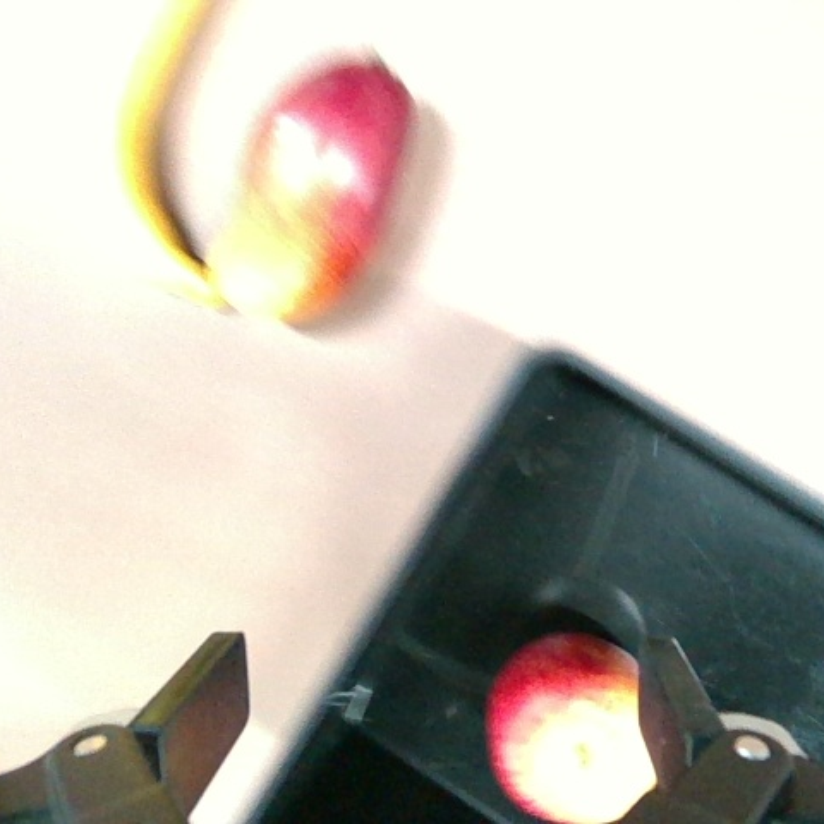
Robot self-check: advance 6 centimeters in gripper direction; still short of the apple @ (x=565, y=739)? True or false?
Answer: true
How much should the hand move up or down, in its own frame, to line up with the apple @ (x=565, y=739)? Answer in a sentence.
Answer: In the wrist camera image, the vertical offset of the apple @ (x=565, y=739) from the gripper's pointing line is 7.0 centimeters down.
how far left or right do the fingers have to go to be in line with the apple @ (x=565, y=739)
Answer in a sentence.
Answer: The side-to-side move that centers the gripper on the apple @ (x=565, y=739) is 4.2 centimeters to the right.
